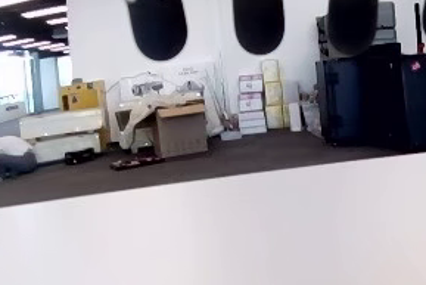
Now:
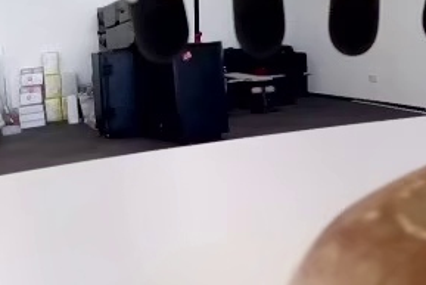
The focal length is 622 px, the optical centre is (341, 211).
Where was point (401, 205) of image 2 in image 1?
out of view
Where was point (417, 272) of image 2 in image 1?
out of view
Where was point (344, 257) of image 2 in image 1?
out of view
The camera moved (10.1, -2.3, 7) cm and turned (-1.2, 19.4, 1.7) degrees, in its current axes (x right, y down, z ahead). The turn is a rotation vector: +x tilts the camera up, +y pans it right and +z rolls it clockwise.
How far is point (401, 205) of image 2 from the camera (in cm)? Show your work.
Match in image 1: out of view, so can't triangulate
Estimated depth: about 10.2 cm
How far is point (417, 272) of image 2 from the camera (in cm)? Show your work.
Match in image 1: out of view, so can't triangulate
Estimated depth: about 8.3 cm
